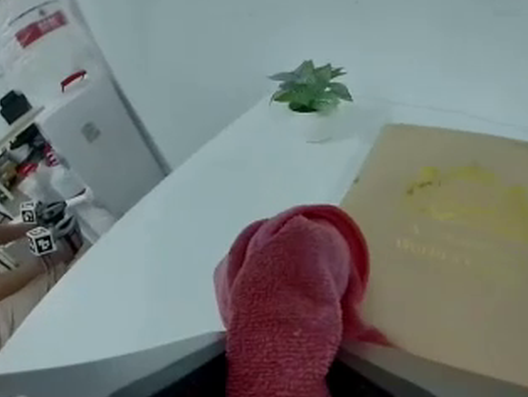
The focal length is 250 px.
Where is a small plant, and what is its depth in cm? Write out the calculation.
Pixel: (306, 89)
Endpoints: (279, 86), (347, 86)
Span in the image = 347 - 279 = 68 px
True span ≈ 7.0 cm
Distance = focal length × true span / span in the image = 250 × 7.0 / 68 = 25.7 cm
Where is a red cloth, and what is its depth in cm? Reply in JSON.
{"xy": [291, 278], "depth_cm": 8.8}
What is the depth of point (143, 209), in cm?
26.9
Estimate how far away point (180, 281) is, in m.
0.195
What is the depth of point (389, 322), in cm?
10.9
